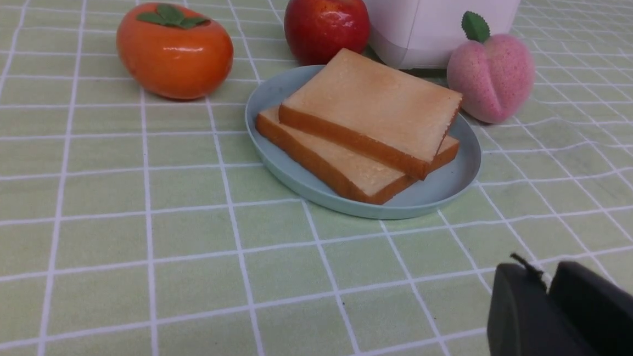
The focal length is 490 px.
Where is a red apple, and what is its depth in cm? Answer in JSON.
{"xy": [325, 21], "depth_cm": 42.8}
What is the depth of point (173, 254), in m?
0.275
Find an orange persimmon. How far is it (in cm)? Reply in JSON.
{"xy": [175, 48], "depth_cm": 34.9}
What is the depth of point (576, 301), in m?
0.099
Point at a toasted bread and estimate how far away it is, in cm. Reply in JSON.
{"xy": [373, 106], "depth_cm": 37.0}
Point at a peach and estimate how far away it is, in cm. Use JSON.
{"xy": [490, 77], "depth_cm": 42.1}
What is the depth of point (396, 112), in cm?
37.1
